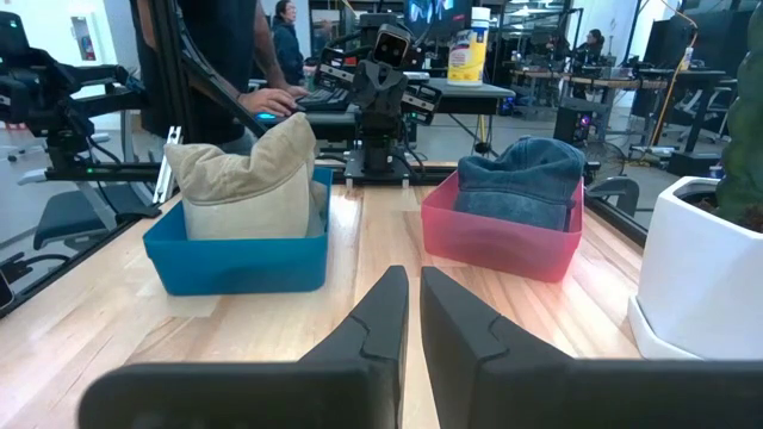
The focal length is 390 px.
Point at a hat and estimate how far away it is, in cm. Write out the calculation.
Pixel: (518, 188)
Edge pixels: (458, 166), (575, 188)
Size in pixels = √((575 − 458)² + (188 − 166)²) = 119 px
Physical size ≈ 15.7 cm
Distance = focal length × physical size ÷ size in pixels = 390 × 15.7 ÷ 119 = 51.5 cm
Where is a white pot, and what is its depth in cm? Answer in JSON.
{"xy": [695, 310], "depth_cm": 28.7}
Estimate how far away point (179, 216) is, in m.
0.445
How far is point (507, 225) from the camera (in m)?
0.429
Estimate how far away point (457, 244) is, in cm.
47.1
